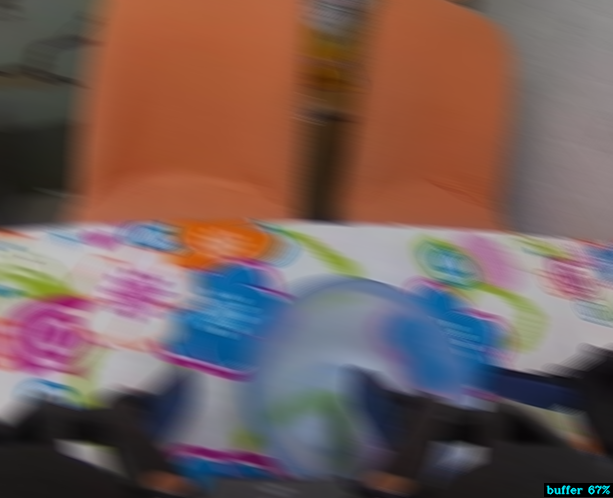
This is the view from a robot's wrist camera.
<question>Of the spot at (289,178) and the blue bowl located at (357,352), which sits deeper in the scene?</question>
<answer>the spot at (289,178)</answer>
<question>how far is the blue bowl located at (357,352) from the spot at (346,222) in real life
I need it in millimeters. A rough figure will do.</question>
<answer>534 mm</answer>
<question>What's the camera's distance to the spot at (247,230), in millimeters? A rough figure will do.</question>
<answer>240 mm</answer>
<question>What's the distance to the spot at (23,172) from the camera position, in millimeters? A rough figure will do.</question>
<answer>1074 mm</answer>
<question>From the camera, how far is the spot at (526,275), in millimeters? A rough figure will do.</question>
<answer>272 mm</answer>
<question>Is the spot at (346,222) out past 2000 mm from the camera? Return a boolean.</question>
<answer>false</answer>
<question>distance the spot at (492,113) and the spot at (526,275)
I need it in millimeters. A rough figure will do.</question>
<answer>553 mm</answer>
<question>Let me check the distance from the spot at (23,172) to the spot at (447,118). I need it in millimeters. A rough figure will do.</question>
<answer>1373 mm</answer>
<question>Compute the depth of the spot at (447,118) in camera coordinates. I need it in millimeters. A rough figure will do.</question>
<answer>667 mm</answer>
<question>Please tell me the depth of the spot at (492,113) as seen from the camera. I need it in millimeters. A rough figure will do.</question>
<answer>682 mm</answer>
